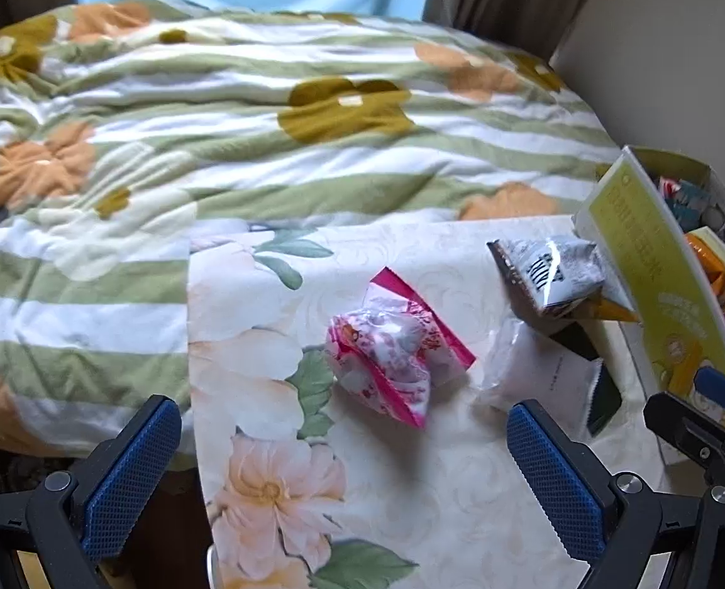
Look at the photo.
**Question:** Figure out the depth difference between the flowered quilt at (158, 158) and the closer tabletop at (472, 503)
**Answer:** 312mm

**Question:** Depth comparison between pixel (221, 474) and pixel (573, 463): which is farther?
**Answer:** pixel (221, 474)

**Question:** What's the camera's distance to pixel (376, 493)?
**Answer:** 229mm

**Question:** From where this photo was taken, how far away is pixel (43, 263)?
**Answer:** 430mm

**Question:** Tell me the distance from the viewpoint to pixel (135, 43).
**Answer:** 630mm

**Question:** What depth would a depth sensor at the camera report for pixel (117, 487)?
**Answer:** 66mm

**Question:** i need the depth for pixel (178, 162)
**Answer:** 548mm

